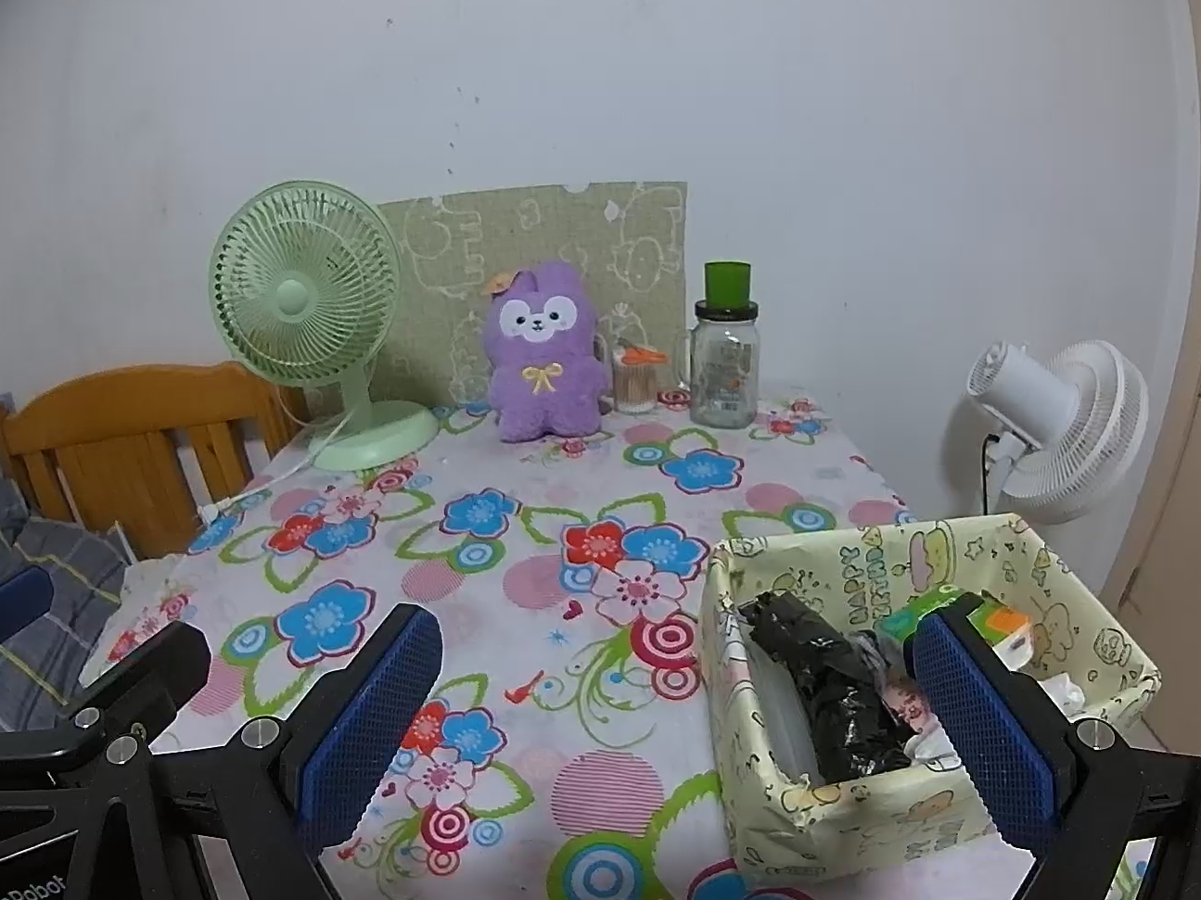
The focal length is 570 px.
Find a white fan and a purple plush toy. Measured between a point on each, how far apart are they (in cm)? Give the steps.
White fan: at (1069, 417), depth ≈ 66.0 cm
Purple plush toy: at (549, 379), depth ≈ 61.7 cm
Offset across the image ≈ 68.9 cm
Depth offset = 66.0 − 61.7 = 4.3 cm
Total distance = √(offset across the image² + depth offset²) = √(68.9² + 4.3²) = 69.0 cm
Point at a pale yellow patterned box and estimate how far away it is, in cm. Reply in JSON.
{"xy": [785, 827], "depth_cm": 15.6}
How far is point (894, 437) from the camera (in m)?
0.86
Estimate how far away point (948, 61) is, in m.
0.62
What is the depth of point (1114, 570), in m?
1.05
